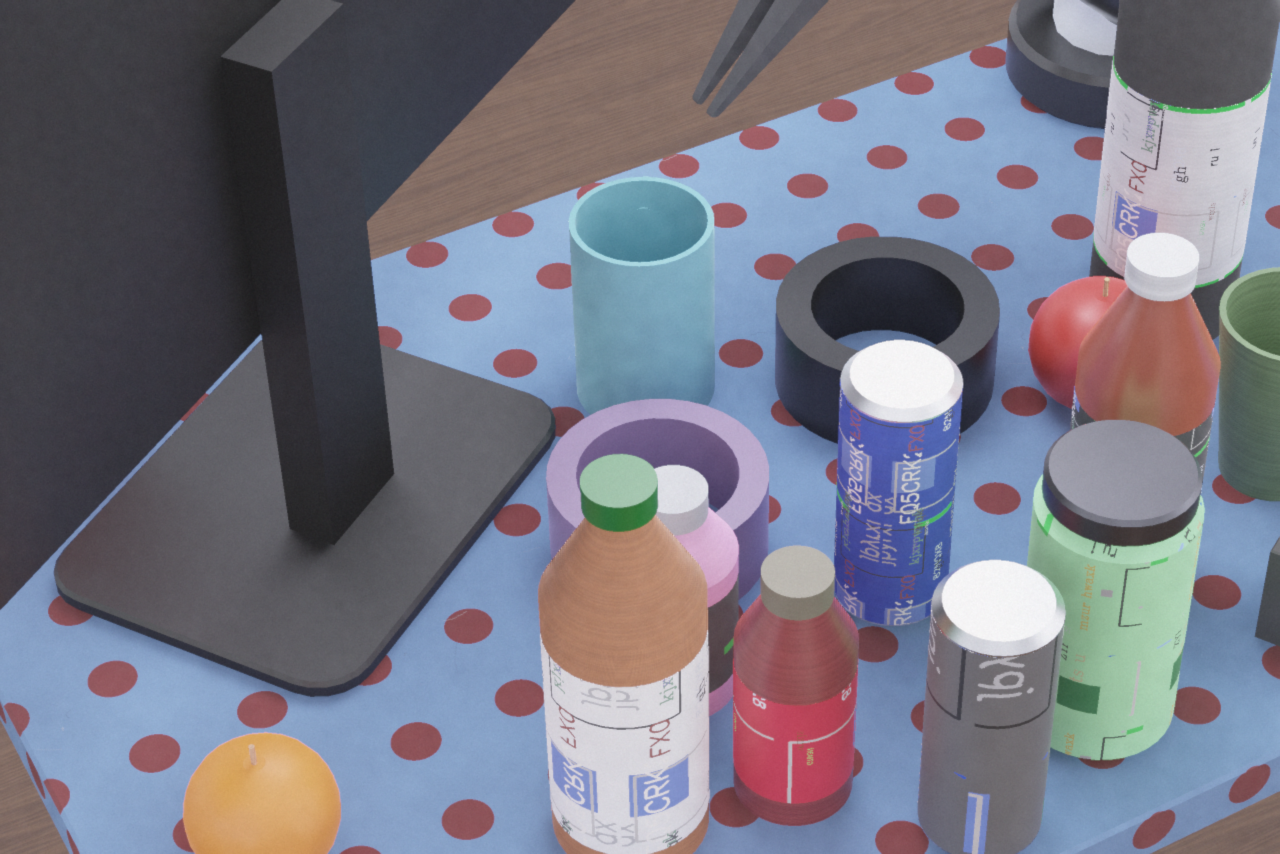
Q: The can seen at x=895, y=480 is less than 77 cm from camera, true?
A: no
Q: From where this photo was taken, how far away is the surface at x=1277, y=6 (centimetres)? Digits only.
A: 132
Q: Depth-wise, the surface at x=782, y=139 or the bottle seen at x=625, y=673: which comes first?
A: bottle seen at x=625, y=673
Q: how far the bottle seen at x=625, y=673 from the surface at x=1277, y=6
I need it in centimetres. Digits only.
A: 48
